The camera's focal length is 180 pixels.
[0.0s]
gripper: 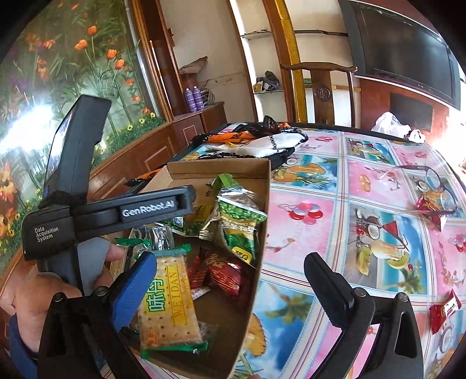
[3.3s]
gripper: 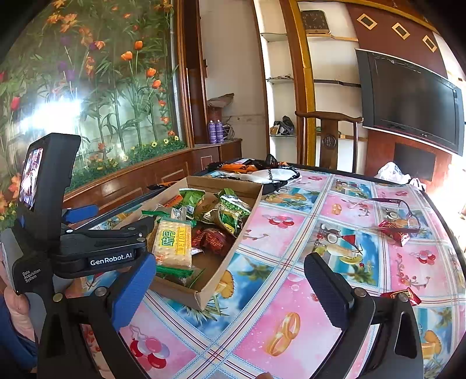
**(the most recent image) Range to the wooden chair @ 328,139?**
971 millimeters or so.

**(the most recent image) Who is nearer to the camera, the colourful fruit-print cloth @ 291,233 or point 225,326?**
The closer one is point 225,326.

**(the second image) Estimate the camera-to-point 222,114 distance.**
About 1821 millimeters.

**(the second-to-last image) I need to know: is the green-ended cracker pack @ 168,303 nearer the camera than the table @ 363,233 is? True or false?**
true

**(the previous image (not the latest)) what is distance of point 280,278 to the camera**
Close to 166 millimeters.

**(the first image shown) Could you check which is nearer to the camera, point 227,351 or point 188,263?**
Closer: point 227,351

